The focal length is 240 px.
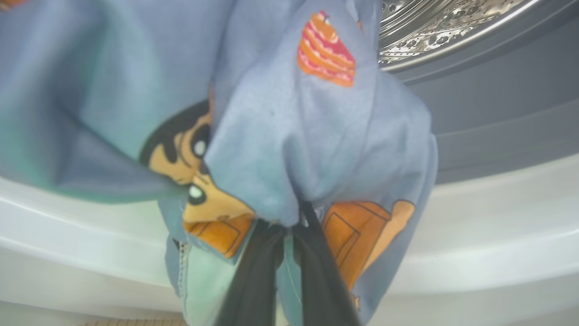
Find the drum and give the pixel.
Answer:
(443, 19)

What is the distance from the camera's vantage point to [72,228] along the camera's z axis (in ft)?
0.369

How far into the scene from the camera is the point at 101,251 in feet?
0.388

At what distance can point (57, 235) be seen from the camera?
0.110 m

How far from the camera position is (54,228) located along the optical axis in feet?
0.359

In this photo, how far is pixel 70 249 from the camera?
0.372 feet

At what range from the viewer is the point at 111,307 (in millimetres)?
181

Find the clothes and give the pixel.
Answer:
(295,130)
